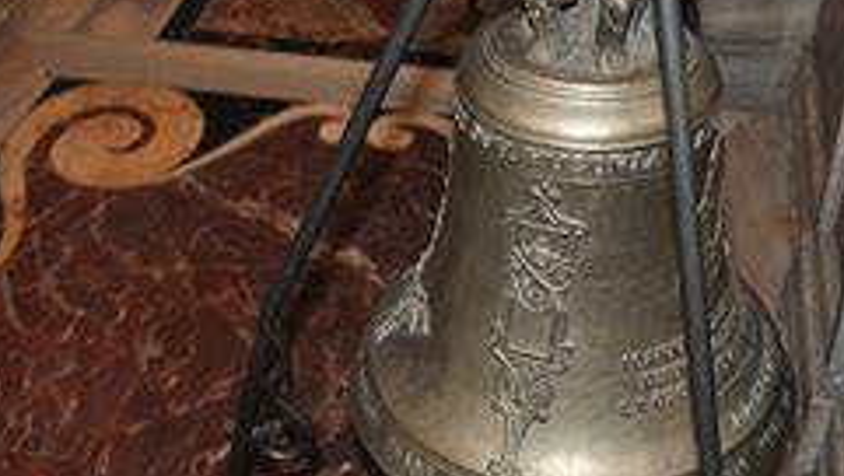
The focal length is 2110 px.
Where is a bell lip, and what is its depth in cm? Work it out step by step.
Position in the image: (740, 470)
Edges: (379, 470), (779, 467)
Apparent size = sqrt((779 - 379)^2 + (470 - 467)^2) = 400 px
Physical size ≈ 29.9 cm
Depth = focal length * physical size / apparent size = 2110 * 29.9 / 400 = 157.7 cm
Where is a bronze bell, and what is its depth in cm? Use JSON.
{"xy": [565, 285], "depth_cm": 152.3}
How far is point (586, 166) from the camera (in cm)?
145.0
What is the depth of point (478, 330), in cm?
155.8
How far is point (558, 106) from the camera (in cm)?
143.6
